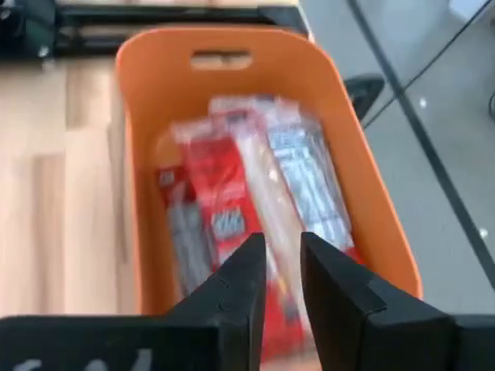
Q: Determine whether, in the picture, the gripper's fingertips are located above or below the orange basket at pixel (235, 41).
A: The gripper's fingertips appear below the orange basket at pixel (235, 41) in the picture.
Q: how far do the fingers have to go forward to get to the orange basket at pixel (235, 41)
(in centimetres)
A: Looks like 24.4cm.
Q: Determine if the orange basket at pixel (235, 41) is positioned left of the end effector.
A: Yes.
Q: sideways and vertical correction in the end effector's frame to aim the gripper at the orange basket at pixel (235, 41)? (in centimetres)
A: Shift 2.8cm left and 7.4cm up.
